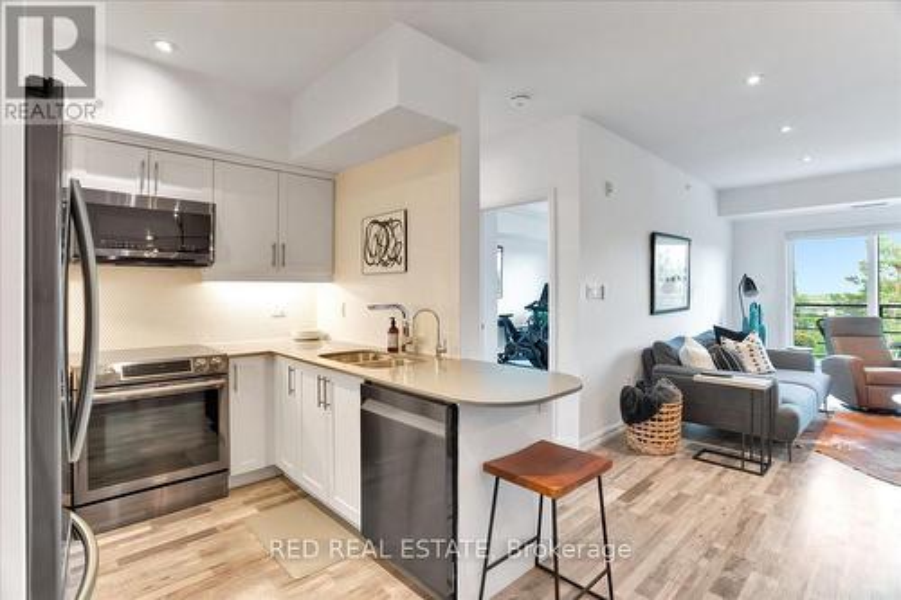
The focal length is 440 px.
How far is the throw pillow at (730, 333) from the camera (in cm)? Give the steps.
Edge pixels: (712, 327), (747, 335)
True size ≈ 38.5 cm
Apparent size = √((747 - 712)² + (335 - 327)²) = 36 px
Depth = focal length × true size / apparent size = 440 × 38.5 / 36 = 470.6 cm
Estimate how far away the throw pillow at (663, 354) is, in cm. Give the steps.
Edge pixels: (651, 352), (677, 352)
True size ≈ 24.6 cm
Apparent size = 677 - 651 = 26 px
Depth = focal length × true size / apparent size = 440 × 24.6 / 26 = 416.3 cm
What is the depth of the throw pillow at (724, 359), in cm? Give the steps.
Edge pixels: (712, 345), (743, 371)
True size ≈ 39.5 cm
Apparent size = √((743 - 712)² + (371 - 345)²) = 40 px
Depth = focal length × true size / apparent size = 440 × 39.5 / 40 = 434.5 cm
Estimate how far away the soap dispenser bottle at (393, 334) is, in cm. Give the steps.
Edge pixels: (393, 317), (393, 352)
True size ≈ 24.0 cm
Apparent size = 352 - 317 = 35 px
Depth = focal length × true size / apparent size = 440 × 24.0 / 35 = 301.7 cm
